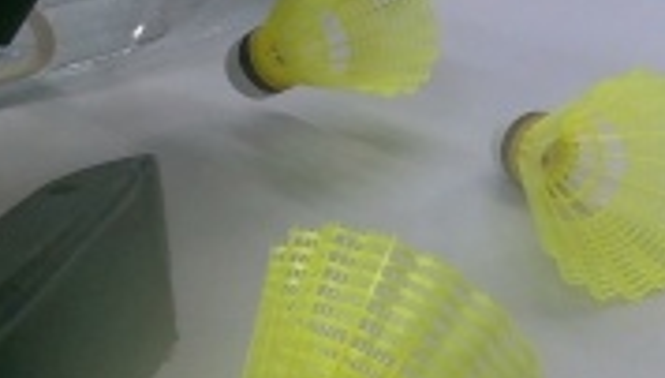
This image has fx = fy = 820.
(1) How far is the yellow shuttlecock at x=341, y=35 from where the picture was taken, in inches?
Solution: 11.9 inches
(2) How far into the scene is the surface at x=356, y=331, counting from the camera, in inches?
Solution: 6.0 inches
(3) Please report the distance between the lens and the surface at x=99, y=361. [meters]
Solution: 0.082 meters
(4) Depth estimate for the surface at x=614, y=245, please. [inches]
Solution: 9.4 inches
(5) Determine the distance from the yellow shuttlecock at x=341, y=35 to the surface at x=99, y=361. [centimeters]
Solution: 23.3 centimeters
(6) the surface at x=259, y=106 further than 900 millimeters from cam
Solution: No
